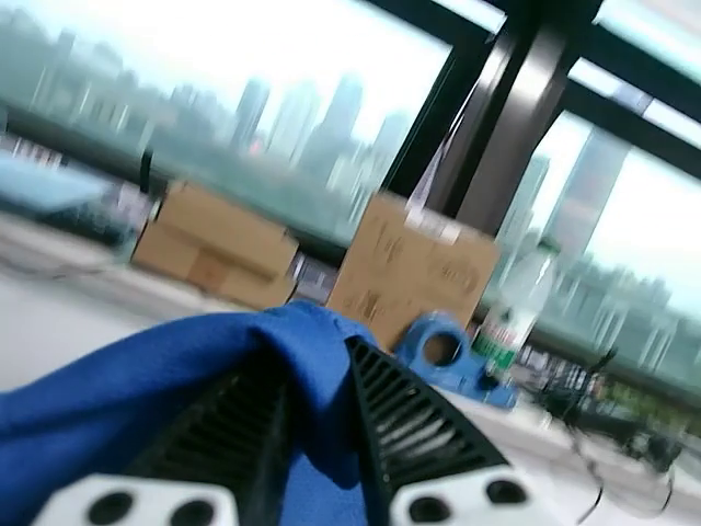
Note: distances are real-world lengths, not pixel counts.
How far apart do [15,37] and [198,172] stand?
0.321 meters

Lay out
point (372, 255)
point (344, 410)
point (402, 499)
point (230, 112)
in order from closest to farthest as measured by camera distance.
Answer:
point (402, 499)
point (344, 410)
point (372, 255)
point (230, 112)

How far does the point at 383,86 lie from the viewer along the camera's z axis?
0.777 metres

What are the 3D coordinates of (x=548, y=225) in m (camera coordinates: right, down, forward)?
(0.346, -0.053, 0.853)

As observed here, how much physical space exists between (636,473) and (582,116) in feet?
1.743

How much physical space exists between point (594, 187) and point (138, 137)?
2.449 feet

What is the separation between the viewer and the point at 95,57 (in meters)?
0.736

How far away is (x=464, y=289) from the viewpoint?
0.647 m

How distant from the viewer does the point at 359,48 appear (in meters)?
0.767

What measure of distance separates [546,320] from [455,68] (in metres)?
0.457

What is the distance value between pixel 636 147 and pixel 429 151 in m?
0.351

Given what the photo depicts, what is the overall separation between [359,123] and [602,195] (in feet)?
1.439

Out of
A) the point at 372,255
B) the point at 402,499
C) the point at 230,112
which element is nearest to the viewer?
the point at 402,499

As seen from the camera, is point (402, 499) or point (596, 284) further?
point (596, 284)

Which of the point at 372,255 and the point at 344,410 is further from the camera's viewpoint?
the point at 372,255

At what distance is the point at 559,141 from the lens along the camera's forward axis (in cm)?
83.0

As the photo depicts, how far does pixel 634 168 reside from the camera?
85.2 centimetres

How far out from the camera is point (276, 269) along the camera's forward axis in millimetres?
619

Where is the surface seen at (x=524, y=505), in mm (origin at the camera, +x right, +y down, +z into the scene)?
(26, 36, 72)

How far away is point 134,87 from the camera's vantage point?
747mm

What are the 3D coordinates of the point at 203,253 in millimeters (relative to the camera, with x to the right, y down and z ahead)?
(-174, -3, 608)

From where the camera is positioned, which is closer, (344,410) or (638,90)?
(344,410)

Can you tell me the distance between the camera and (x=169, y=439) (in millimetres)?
87
